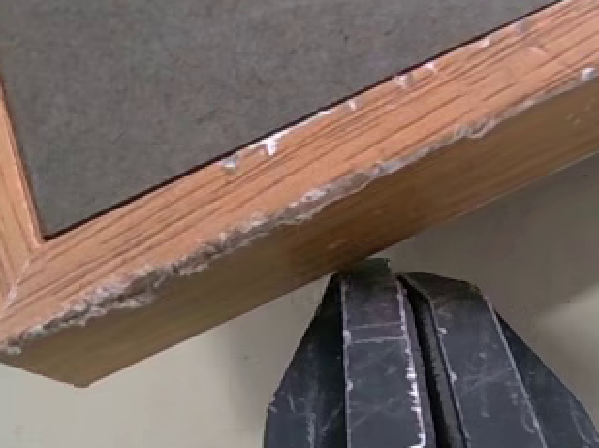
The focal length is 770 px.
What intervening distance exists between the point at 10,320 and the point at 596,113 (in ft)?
0.23

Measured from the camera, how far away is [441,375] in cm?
7.5

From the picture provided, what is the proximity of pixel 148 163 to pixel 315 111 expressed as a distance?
21 mm

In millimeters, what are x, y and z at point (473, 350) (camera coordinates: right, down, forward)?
(18, 13, 79)

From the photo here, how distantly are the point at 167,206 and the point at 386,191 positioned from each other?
0.98 inches

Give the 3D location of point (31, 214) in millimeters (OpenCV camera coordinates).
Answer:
(-32, -1, 94)

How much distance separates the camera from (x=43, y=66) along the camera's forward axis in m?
0.10

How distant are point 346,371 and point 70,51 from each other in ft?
0.19

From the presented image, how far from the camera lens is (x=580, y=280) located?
0.396 ft

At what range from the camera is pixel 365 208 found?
8.8 centimetres

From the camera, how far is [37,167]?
0.10 m

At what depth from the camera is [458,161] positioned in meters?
0.09

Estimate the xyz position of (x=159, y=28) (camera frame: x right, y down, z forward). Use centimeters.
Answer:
(-1.8, -2.5, 10.0)

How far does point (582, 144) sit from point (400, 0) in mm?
29

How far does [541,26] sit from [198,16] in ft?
0.14

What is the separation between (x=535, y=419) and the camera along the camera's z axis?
0.214ft

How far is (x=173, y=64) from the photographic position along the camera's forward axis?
0.10 metres

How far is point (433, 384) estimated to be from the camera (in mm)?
75
